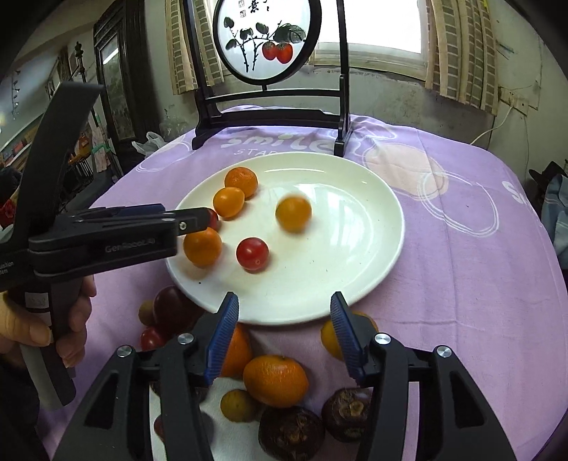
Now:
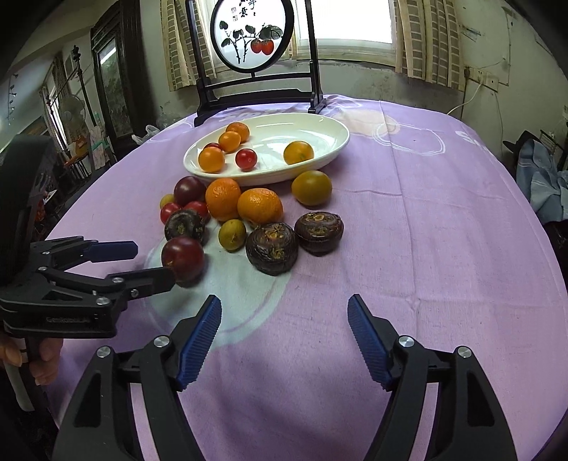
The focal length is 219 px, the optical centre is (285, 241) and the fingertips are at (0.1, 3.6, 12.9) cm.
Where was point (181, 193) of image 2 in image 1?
[162, 314]
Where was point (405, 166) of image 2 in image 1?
[462, 263]
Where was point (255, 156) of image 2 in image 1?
[264, 255]
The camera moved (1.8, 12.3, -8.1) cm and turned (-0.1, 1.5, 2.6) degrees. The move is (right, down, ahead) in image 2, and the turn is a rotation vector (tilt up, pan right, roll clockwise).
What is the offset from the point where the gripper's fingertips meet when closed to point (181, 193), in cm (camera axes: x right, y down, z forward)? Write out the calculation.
Same point in image 1: (162, 314)
Lens distortion: too large to triangulate
Depth ~ 23.2 cm
Right of the camera ~ -12.2 cm
Down from the camera ~ -5.7 cm
Offset = (right, down, depth) - fingertips = (-12.2, -5.7, 23.2) - (0.1, 3.6, 12.9) = (-12.3, -9.3, 10.3) cm
If I closed now, would that point be between the fingertips? no
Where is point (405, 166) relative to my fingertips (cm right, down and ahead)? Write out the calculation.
Same point in image 1: (462, 263)
Lens distortion: too large to triangulate
Depth ~ 26.7 cm
Right of the camera ~ 17.2 cm
Down from the camera ~ -10.7 cm
Offset = (right, down, depth) - fingertips = (17.2, -10.7, 26.7) - (0.1, 3.6, 12.9) = (17.1, -14.3, 13.8) cm
If I closed now, would that point be between the fingertips? no
